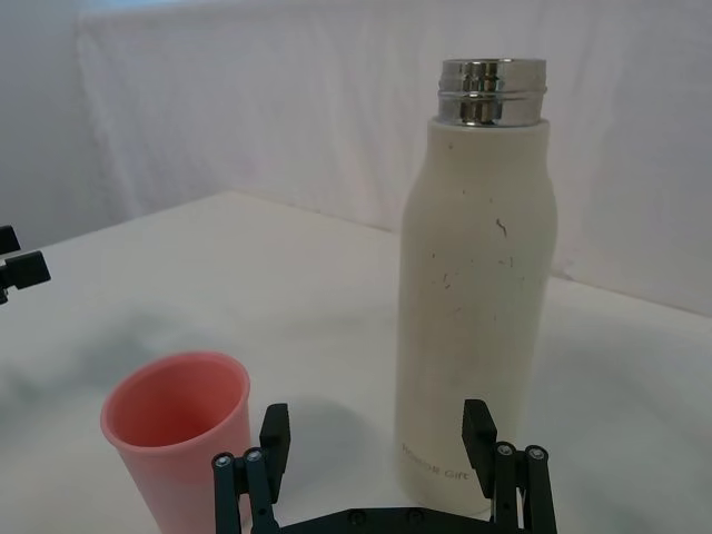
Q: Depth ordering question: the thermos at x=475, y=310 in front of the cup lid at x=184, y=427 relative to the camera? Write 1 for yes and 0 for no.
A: 1
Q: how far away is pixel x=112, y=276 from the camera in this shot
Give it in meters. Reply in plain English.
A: Looking through the camera, pixel x=112, y=276 is about 0.535 meters away.
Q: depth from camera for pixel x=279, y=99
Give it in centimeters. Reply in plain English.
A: From the viewpoint of this photo, pixel x=279, y=99 is 62.9 centimeters away.
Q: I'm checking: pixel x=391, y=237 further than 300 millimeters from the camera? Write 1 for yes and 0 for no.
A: 1
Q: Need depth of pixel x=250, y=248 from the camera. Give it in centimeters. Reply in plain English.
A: The estimated depth of pixel x=250, y=248 from the camera is 58.9 centimeters.
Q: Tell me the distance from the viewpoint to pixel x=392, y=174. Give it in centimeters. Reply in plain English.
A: From the lens, pixel x=392, y=174 is about 56.3 centimeters away.
